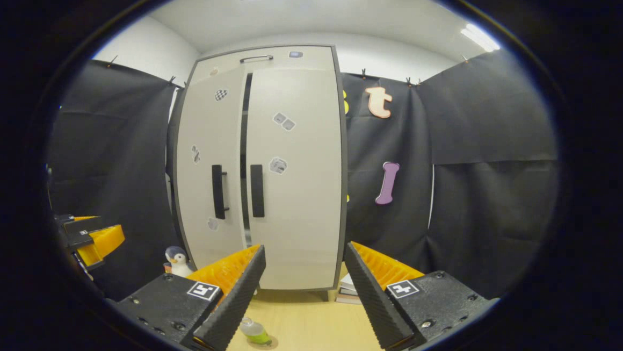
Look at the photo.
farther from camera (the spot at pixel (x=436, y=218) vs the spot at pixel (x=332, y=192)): the spot at pixel (x=436, y=218)
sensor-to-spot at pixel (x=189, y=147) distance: 16 inches
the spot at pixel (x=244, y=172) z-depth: 17 inches
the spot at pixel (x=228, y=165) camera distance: 16 inches
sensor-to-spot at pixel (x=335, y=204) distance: 18 inches
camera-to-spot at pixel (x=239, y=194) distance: 17 inches
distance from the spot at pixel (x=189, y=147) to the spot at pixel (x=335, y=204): 18 inches
